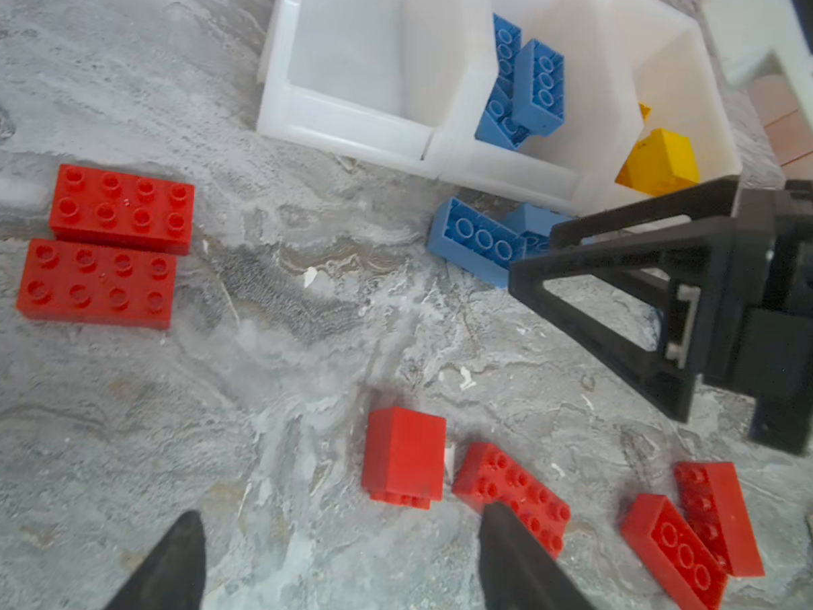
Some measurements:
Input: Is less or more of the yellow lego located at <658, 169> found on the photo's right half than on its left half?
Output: More
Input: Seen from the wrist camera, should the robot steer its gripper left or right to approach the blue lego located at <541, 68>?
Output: Right
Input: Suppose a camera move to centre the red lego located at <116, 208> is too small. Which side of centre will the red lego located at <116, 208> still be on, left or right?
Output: Left
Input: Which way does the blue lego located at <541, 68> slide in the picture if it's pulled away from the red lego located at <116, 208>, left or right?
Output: Right
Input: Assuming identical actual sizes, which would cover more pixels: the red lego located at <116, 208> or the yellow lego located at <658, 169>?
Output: The red lego
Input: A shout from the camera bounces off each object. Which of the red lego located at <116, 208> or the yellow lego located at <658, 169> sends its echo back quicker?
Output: The red lego
